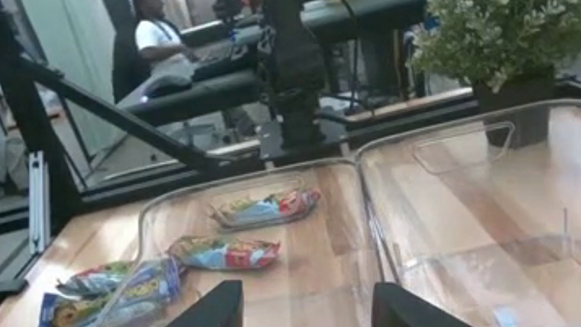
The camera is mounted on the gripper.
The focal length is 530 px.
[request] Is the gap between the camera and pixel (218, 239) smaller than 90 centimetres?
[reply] Yep
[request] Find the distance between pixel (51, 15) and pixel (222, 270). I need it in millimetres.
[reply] 4329
